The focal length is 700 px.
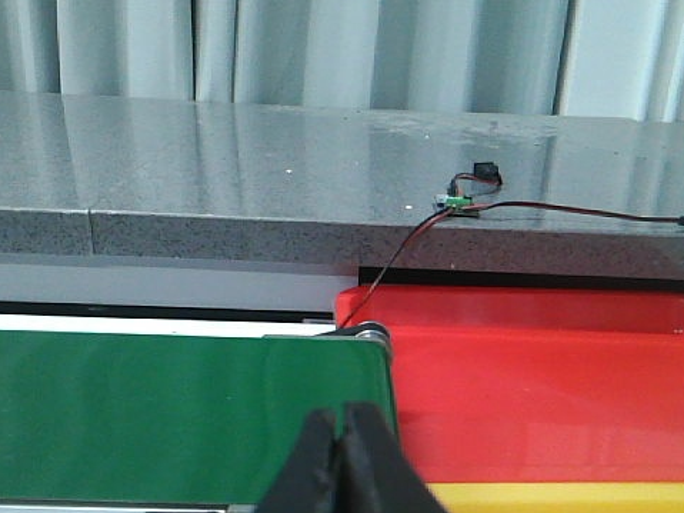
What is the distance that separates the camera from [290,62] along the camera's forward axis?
1.184 meters

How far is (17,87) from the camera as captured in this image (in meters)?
1.182

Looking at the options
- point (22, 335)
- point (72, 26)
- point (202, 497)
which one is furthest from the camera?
point (72, 26)

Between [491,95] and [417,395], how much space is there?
31.87 inches

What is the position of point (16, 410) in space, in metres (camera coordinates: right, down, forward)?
(-0.160, 0.076, 0.346)

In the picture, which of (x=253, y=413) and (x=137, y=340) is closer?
(x=253, y=413)

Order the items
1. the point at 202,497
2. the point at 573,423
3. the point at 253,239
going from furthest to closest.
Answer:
the point at 253,239
the point at 573,423
the point at 202,497

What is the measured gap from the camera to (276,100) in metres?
1.192

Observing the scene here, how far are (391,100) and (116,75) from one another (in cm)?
46.2

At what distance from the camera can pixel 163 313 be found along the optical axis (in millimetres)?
612

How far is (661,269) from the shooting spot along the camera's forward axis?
577 millimetres

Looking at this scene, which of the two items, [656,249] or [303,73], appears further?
[303,73]

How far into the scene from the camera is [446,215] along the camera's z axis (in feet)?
1.912

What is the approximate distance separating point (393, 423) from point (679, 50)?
3.221ft

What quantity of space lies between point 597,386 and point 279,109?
722mm

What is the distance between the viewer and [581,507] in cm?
35.7

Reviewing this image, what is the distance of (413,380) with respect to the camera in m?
0.521

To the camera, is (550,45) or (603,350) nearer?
(603,350)

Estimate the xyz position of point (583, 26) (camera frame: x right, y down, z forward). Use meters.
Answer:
(0.377, -0.359, 1.117)

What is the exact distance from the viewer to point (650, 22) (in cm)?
110.1

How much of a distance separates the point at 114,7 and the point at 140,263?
27.83 inches

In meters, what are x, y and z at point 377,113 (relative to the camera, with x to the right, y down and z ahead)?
(0.056, -0.223, 1.106)

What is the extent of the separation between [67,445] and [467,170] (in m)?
0.541
